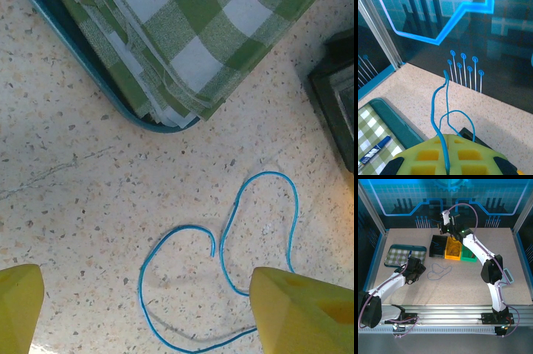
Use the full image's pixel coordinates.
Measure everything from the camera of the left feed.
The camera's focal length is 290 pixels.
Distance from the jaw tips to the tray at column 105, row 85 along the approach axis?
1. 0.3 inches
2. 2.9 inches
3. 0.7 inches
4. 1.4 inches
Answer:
2
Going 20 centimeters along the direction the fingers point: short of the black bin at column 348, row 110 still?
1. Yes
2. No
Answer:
2
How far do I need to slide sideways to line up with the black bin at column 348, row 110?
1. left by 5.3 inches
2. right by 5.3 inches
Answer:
2
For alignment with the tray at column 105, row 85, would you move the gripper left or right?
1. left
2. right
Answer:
1
